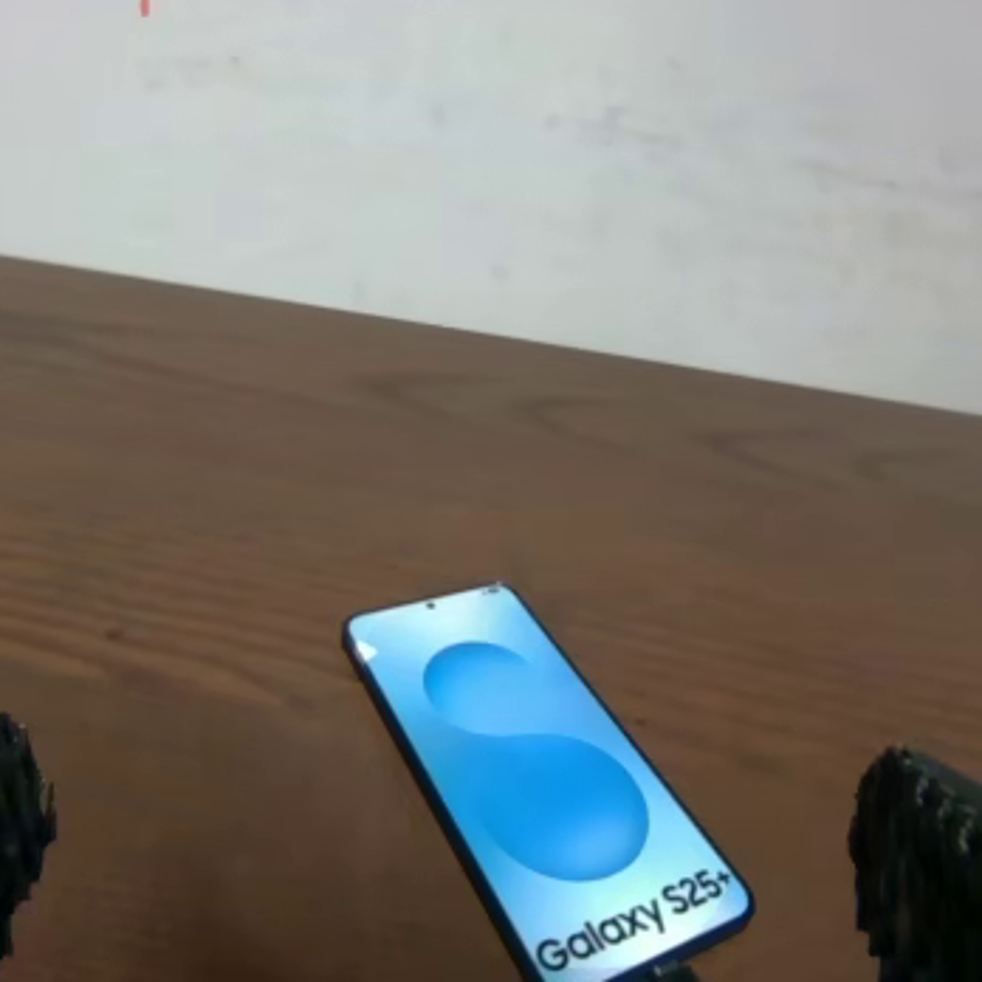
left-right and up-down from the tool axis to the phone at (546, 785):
Right by 0.03m, down by 0.15m
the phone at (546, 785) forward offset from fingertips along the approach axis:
0.15m
